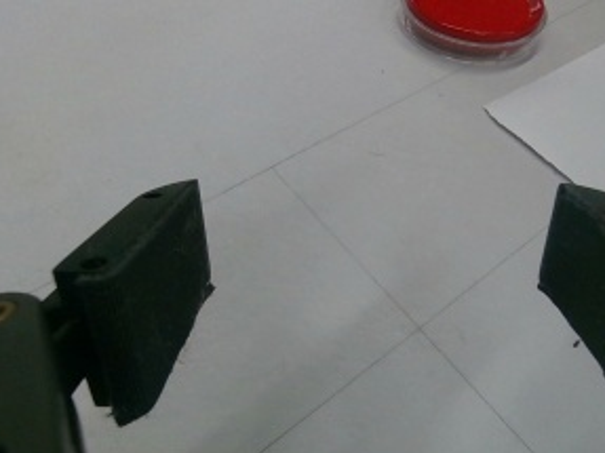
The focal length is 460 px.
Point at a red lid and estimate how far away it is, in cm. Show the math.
Location: (496, 24)
Opposite edges: (422, 21), (540, 21)
Size in pixels = 540 - 422 = 118 px
Actual size: about 6.4 cm
Depth = focal length * actual size / size in pixels = 460 * 6.4 / 118 = 24.9 cm
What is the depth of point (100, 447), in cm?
13.3
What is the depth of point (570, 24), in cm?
26.6
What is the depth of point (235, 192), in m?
0.187
